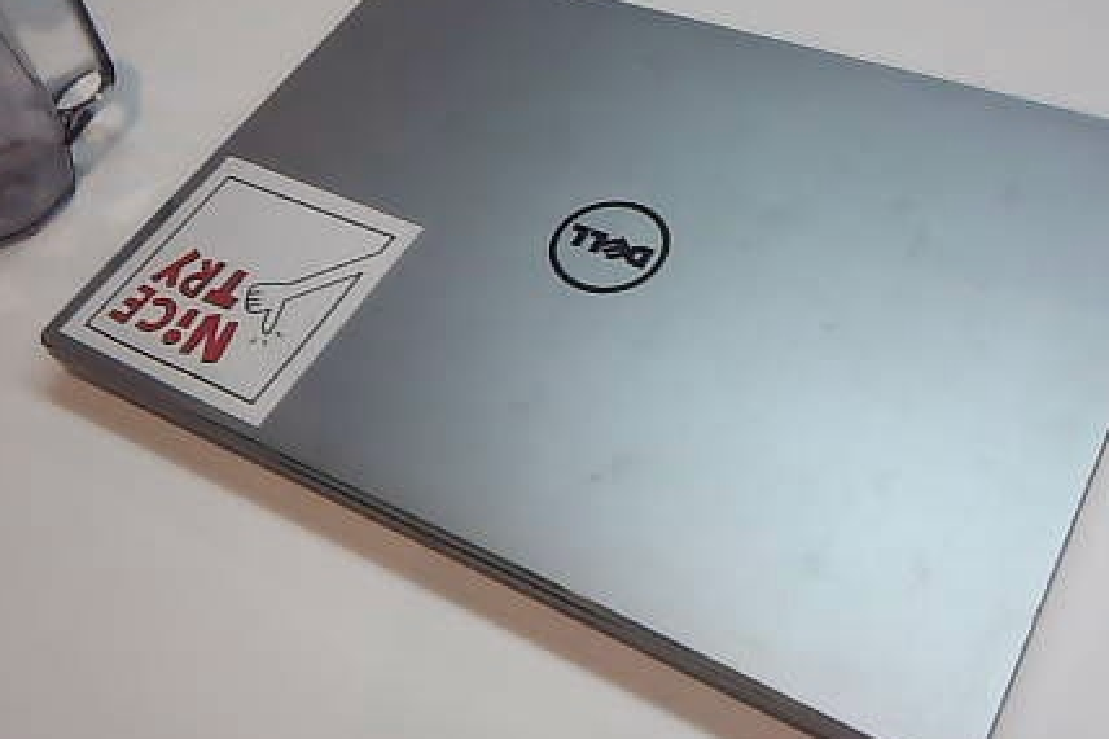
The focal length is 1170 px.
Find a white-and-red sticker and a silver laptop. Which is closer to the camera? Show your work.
White-and-red sticker: pixel (250, 278), depth ≈ 40.4 cm
Silver laptop: pixel (734, 340), depth ≈ 36.2 cm
Comparison: 36.2 < 40.4
Closer: silver laptop
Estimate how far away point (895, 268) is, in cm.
36.9
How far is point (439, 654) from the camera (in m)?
0.335
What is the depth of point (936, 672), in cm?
29.5
